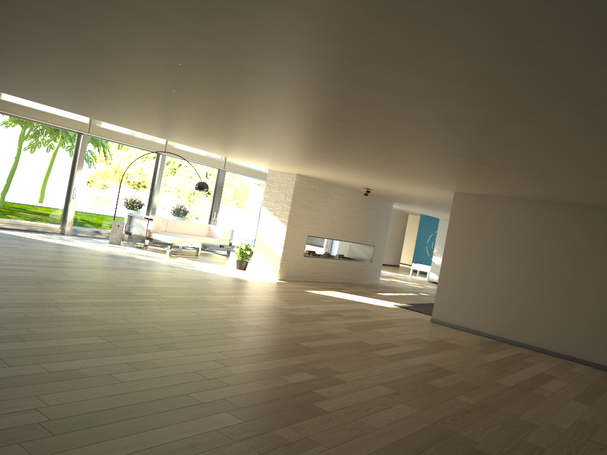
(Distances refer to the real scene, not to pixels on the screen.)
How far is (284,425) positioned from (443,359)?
114 inches

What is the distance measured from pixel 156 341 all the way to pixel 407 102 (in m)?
2.57

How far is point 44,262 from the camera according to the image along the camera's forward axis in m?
6.84

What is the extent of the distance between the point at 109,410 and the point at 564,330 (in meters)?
5.89

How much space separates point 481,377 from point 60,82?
4649mm

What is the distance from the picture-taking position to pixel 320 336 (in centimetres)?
534

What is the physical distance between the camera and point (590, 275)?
258 inches

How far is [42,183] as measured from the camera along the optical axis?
10.2m

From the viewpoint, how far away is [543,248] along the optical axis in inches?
273

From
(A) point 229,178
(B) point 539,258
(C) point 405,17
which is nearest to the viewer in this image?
(C) point 405,17

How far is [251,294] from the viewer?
7303mm

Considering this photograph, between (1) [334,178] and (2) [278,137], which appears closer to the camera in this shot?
(2) [278,137]

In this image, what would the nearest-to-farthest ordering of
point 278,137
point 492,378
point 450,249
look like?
point 492,378 → point 278,137 → point 450,249

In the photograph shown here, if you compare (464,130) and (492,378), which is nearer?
(464,130)

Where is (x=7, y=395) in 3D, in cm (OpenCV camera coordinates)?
(-148, 87, 262)

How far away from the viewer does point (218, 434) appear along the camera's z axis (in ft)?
8.56

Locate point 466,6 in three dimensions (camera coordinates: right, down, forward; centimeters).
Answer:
(57, -75, 183)

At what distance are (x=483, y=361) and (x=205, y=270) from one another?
16.4 feet

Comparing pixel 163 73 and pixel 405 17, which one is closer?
pixel 405 17

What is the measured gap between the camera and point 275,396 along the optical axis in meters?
3.31

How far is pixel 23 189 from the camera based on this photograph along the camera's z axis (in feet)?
32.6

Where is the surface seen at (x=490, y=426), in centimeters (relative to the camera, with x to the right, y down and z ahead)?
(124, 137, 348)

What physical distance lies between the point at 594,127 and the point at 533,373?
3260mm
